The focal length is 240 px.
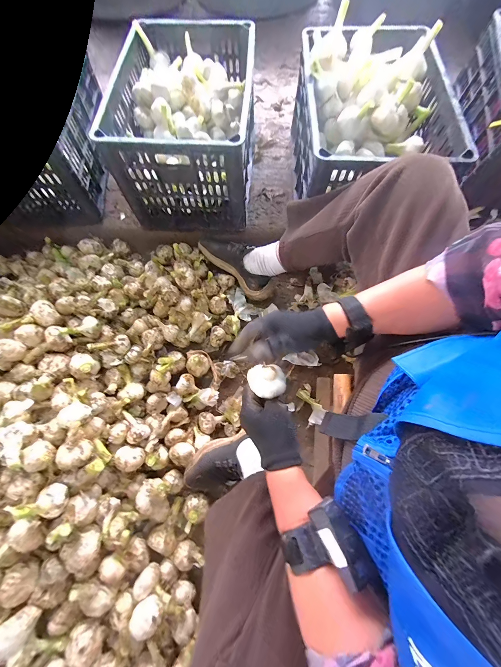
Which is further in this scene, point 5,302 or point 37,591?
point 5,302

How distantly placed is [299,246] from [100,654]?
2.750 feet

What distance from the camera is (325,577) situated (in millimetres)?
255

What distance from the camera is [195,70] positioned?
637 mm

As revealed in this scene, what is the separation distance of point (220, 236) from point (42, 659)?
2.975 ft

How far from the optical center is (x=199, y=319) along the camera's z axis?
24.77 inches

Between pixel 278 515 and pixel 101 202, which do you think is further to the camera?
pixel 101 202

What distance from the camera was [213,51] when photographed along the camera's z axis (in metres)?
0.666

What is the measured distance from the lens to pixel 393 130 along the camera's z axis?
1.889 feet

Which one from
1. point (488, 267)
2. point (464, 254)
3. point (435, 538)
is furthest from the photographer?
point (464, 254)

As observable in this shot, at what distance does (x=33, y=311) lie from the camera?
0.529 metres

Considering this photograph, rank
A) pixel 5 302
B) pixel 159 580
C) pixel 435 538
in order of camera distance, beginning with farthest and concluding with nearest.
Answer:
pixel 5 302, pixel 159 580, pixel 435 538

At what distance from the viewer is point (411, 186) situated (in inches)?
14.75

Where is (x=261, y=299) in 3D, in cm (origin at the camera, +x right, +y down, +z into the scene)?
(3.1, -9.3, 66.7)

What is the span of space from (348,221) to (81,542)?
0.741 m

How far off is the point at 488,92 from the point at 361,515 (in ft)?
3.207

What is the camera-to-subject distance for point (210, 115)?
617mm

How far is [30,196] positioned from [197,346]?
1.830ft

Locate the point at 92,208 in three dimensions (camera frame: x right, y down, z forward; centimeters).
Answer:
(-42.4, -33.5, 65.7)

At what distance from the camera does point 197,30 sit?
2.065ft

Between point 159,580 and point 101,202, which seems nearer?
point 159,580

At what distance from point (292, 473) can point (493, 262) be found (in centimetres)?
31.5

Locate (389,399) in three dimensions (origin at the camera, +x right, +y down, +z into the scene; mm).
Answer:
(161, 76, 284)
